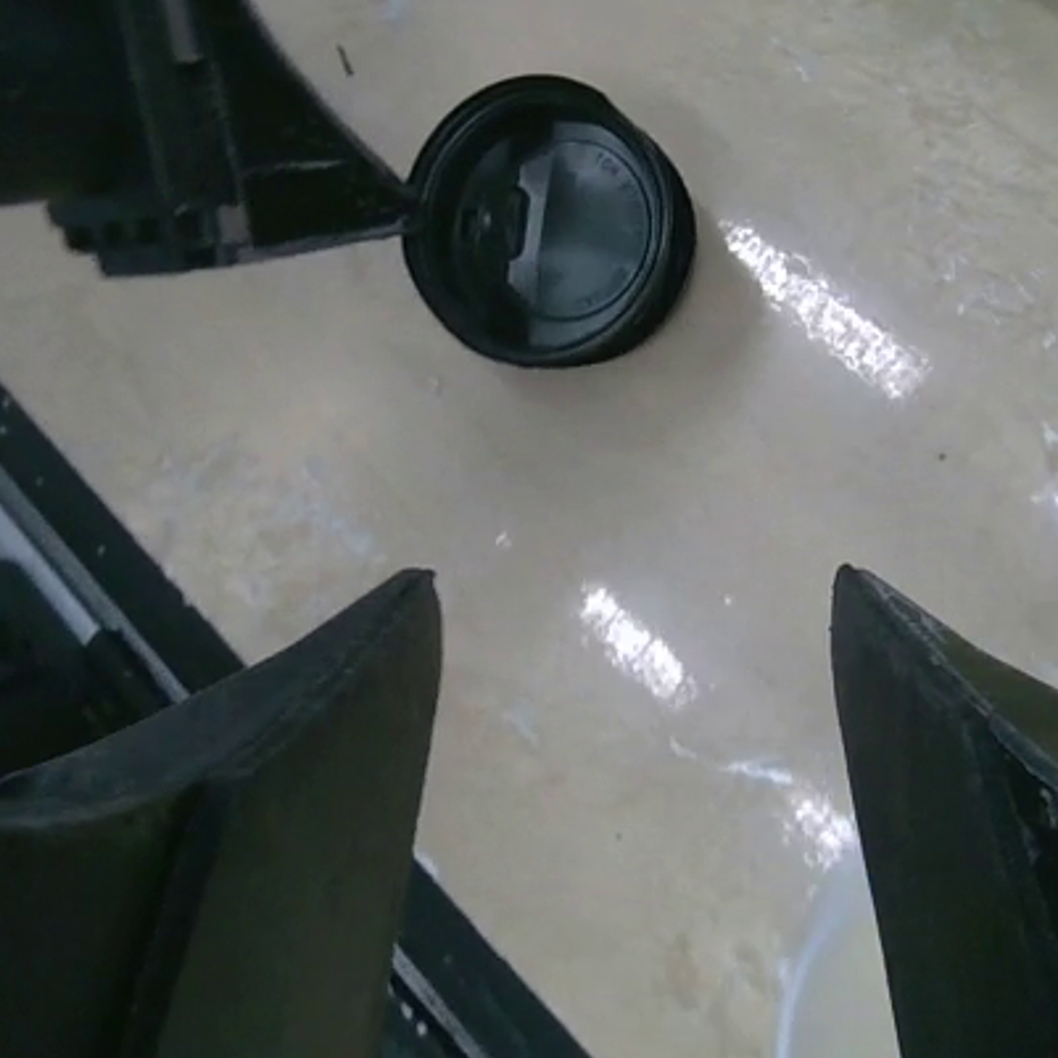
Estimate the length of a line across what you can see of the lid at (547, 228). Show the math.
Actual size ≈ 9.0 cm
Opposite edges: (449, 327), (643, 133)
Size in pixels = √((643 − 449)² + (327 − 133)²) = 274 px
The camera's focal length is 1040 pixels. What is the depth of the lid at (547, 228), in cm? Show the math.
Depth = focal length × actual size ÷ size in pixels = 1040 × 9.0 ÷ 274 = 34.2 cm
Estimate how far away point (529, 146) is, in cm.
35.3
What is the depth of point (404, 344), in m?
0.426
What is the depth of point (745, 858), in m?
0.357
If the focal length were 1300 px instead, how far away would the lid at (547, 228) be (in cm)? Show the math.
Depth = focal length × actual size ÷ size in pixels = 1300 × 9.0 ÷ 274 = 42.7 cm
